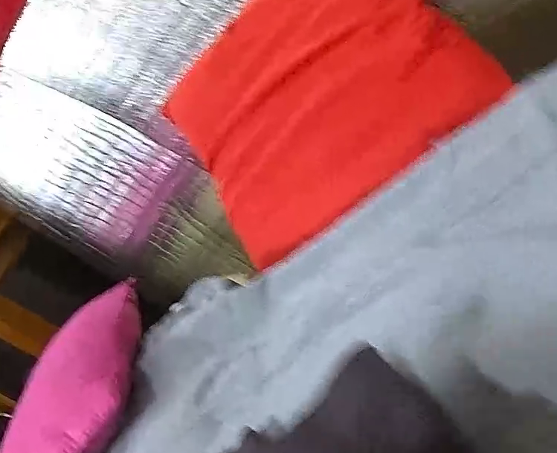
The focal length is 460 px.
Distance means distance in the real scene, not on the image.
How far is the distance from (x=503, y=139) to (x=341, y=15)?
26.2 centimetres

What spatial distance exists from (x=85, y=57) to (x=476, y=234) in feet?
2.17

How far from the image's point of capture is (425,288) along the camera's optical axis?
286 mm

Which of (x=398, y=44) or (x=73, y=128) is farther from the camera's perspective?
(x=73, y=128)

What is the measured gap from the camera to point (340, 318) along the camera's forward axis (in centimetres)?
34.7

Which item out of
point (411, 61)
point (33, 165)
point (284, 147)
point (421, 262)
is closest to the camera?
point (421, 262)

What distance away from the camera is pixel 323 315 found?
14.51 inches

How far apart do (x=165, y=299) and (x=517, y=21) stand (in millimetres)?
870

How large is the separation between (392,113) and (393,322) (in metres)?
0.25

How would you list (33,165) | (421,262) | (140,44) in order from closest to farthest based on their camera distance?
1. (421,262)
2. (140,44)
3. (33,165)

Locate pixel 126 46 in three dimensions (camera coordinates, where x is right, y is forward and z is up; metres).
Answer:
(-0.249, 0.656, 0.287)

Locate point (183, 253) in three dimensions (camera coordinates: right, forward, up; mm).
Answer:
(-197, 937, -48)

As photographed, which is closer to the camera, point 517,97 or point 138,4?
point 517,97

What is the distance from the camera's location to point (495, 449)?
0.17 m

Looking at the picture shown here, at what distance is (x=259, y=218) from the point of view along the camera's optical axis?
579 mm

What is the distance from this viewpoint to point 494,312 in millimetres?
227

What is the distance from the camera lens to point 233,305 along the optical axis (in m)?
0.48

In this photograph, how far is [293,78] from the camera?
53.2 cm

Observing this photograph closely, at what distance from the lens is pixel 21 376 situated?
87.5 centimetres

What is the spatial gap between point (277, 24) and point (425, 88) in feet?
0.69

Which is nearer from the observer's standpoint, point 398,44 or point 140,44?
point 398,44

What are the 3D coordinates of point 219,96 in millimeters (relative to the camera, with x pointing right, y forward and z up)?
(-88, 615, 180)

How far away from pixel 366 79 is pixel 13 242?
794 mm
